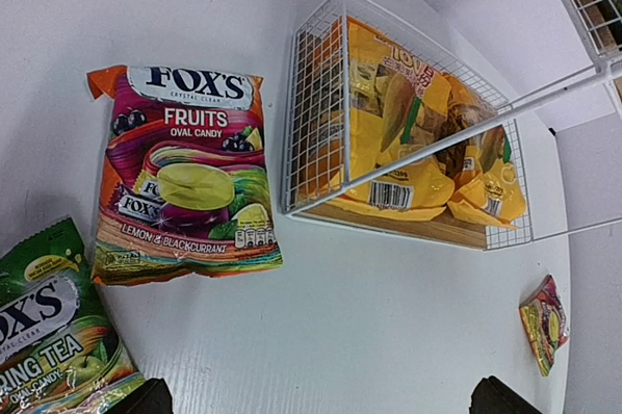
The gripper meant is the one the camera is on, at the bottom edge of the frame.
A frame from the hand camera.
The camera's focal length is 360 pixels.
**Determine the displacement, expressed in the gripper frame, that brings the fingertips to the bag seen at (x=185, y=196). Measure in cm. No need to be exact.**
Left by 8cm, up by 1cm and forward by 13cm

